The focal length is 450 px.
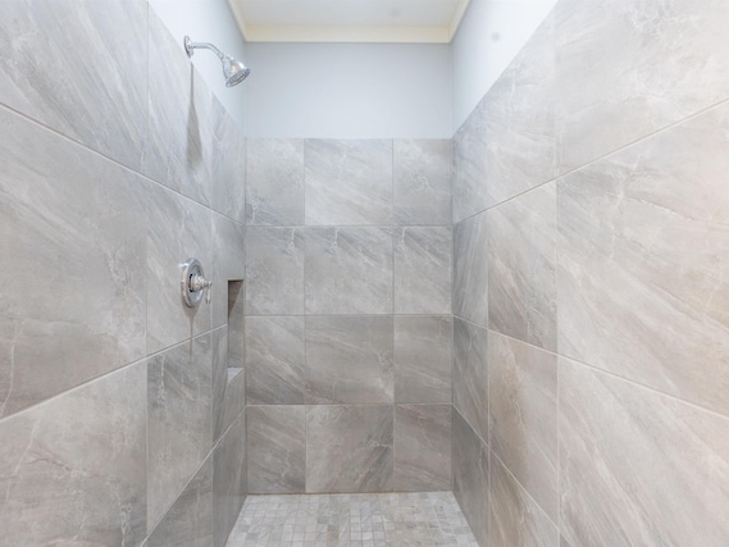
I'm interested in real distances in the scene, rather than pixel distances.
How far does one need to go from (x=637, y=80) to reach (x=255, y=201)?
5.84 feet

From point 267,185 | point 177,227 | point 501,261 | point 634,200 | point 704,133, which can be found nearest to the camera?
point 704,133

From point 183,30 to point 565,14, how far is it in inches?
44.4

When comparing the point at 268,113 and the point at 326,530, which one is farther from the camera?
the point at 268,113

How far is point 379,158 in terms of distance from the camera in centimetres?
230

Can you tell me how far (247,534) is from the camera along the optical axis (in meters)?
1.91

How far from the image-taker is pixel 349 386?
2.29 meters

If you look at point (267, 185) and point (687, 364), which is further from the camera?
point (267, 185)

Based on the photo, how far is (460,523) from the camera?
79.0 inches

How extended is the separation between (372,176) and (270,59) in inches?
31.3

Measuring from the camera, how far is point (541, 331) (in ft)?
4.13

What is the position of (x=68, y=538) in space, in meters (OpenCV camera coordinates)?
(-0.53, 0.47, 0.79)

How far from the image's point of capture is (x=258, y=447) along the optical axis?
7.42 feet

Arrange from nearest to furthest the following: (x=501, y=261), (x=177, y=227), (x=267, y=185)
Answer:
(x=177, y=227) < (x=501, y=261) < (x=267, y=185)

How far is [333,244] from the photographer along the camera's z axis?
227cm

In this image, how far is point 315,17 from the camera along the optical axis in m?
2.20

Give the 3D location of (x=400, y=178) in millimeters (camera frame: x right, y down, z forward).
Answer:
(183, -486, 2301)

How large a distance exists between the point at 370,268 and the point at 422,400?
0.72m

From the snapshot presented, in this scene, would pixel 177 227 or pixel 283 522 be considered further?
pixel 283 522

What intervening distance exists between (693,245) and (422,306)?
1621 millimetres

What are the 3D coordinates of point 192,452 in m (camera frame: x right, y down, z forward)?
(-0.56, 0.58, 1.44)

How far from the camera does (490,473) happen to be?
169 centimetres

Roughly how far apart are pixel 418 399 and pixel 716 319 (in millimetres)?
1746
